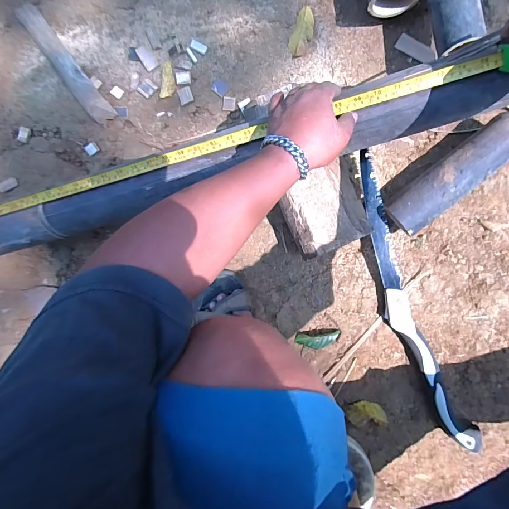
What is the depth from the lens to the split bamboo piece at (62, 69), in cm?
65.9
